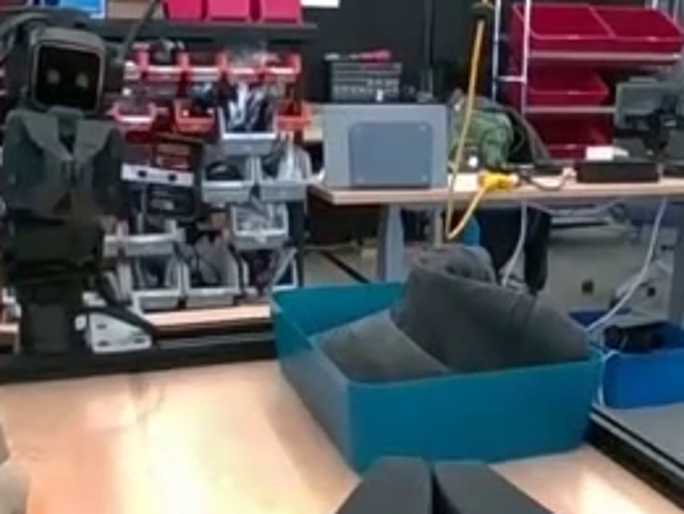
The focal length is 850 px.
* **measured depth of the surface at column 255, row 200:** 2.3 metres
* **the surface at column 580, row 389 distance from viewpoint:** 0.6 metres
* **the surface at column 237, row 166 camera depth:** 2.3 metres
